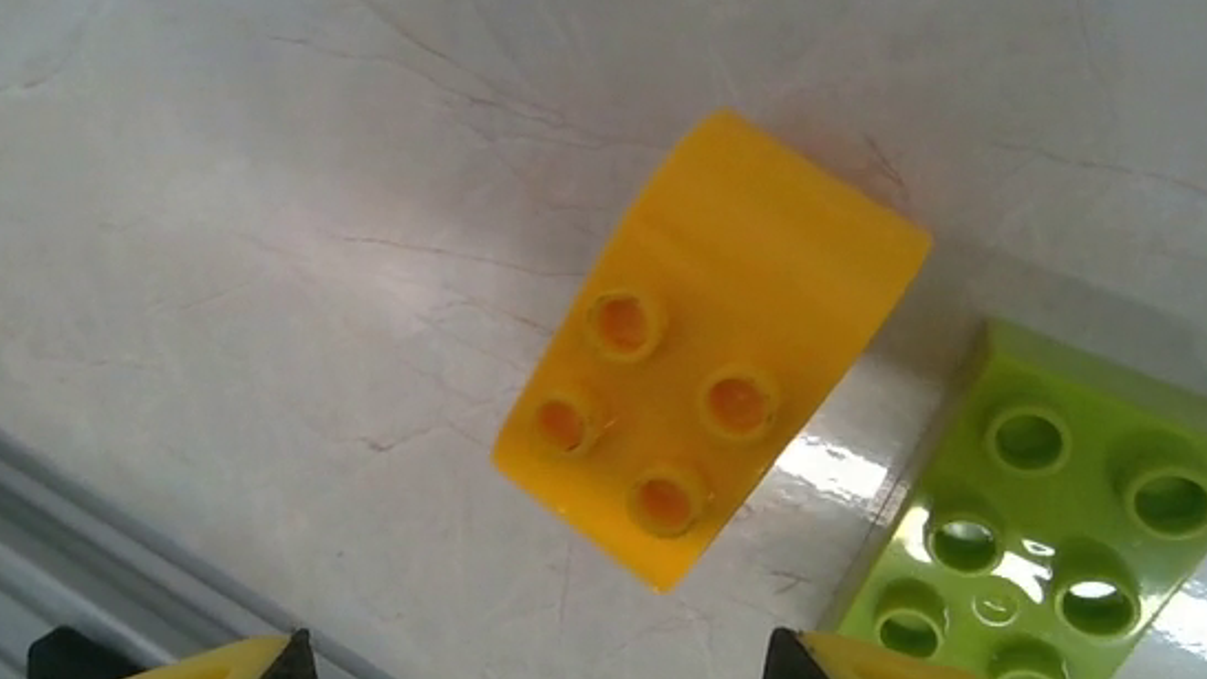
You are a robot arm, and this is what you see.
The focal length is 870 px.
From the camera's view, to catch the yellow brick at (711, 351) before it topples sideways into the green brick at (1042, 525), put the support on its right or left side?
right
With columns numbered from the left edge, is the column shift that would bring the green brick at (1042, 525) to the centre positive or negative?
negative
